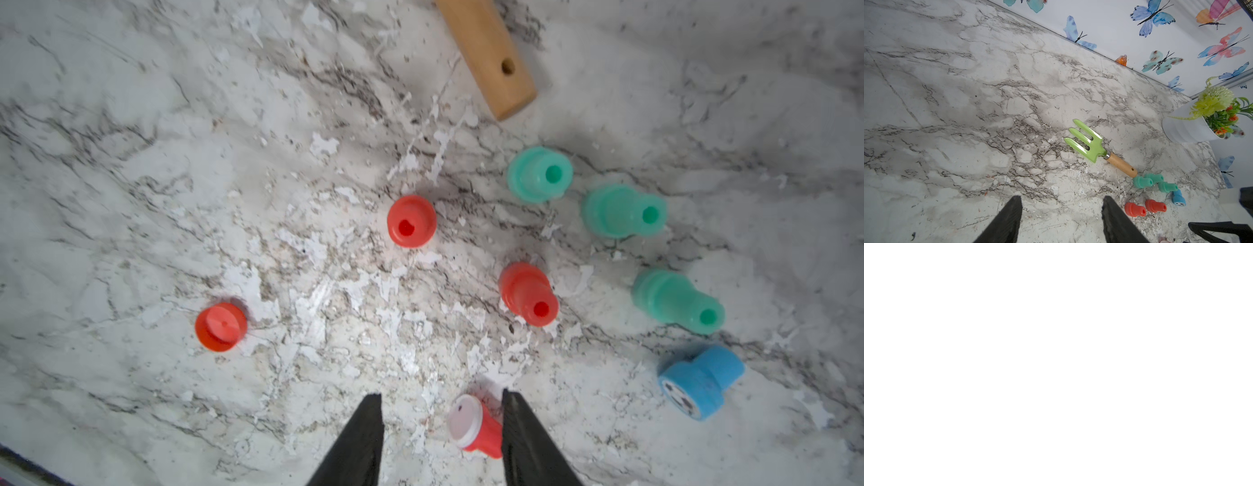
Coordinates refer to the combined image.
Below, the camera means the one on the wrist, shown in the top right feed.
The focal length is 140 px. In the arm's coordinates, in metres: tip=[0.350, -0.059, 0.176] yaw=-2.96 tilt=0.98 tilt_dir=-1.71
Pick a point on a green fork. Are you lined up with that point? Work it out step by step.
Green fork: at (1094, 150)
Spot straight below the gripper: (1018, 195)
Error right in the picture ≈ 0.159 m
Error up in the picture ≈ 0.089 m
Picture right, in the arm's axes = (cos(yaw), sin(yaw)) = (cos(-2.96), sin(-2.96)) = (-0.984, -0.181)
Picture up, in the arm's axes = (-sin(yaw), cos(yaw)) = (0.181, -0.984)
Move = error right * picture right + error up * picture up = 0.159 * (-0.984, -0.181) + 0.089 * (0.181, -0.984) = (-0.140, -0.116) m
New position = tip + move = (0.350, -0.059) + (-0.140, -0.116) = (0.210, -0.175) m
Length of the move = sqrt((-0.140)^2 + (-0.116)^2) = 0.182 m
Lined up (within 0.02 m)? 0.182 >= 0.02, so no
